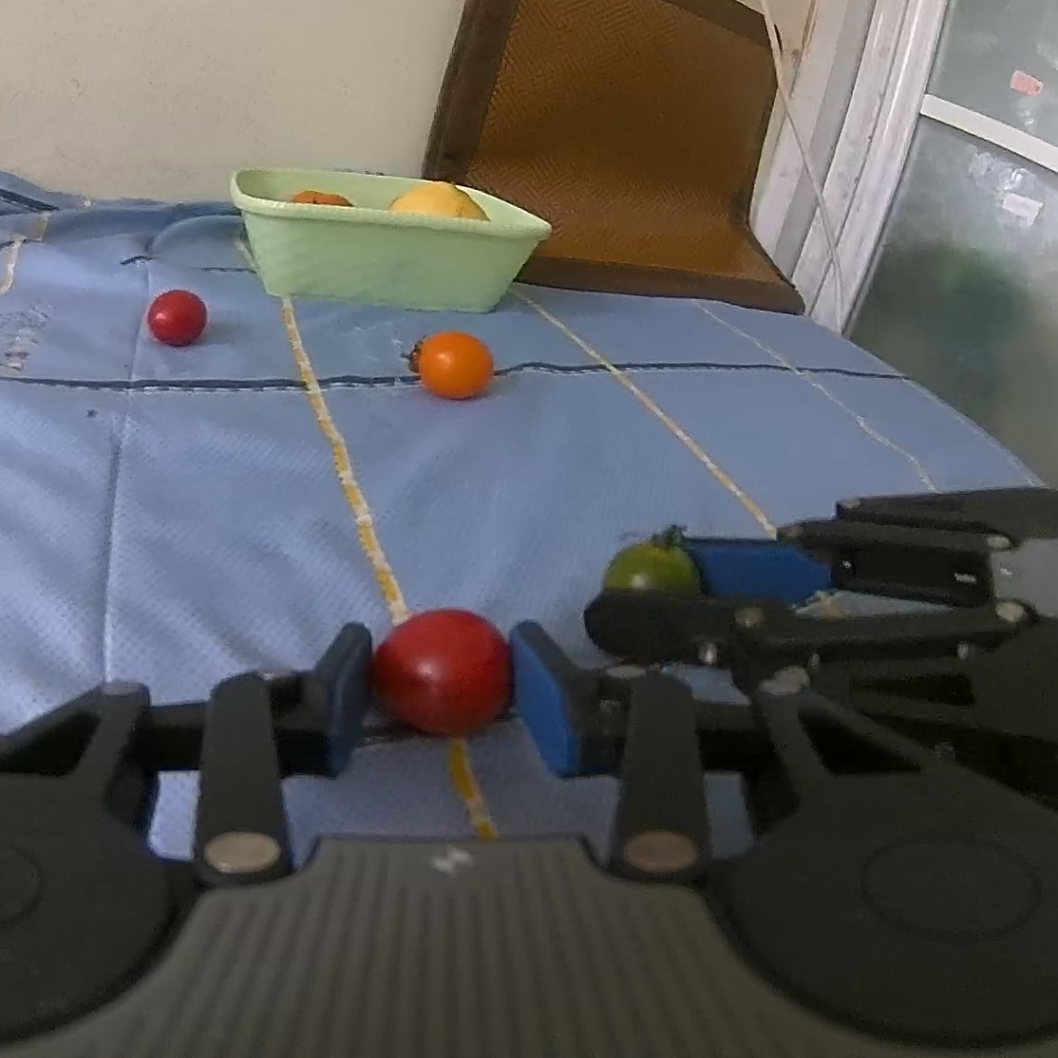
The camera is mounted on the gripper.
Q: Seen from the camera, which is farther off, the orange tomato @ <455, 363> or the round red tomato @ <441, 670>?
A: The orange tomato, it's more distant.
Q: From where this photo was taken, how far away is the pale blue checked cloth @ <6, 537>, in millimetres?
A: Looks like 169 mm.
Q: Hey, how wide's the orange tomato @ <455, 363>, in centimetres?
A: Best guess: 3.2 cm.
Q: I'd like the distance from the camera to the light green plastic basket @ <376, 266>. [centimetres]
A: About 34.2 cm.
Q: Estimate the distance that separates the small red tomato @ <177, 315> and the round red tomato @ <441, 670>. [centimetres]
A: It's about 20.3 cm.
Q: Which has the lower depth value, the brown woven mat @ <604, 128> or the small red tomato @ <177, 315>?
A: Should be the small red tomato.
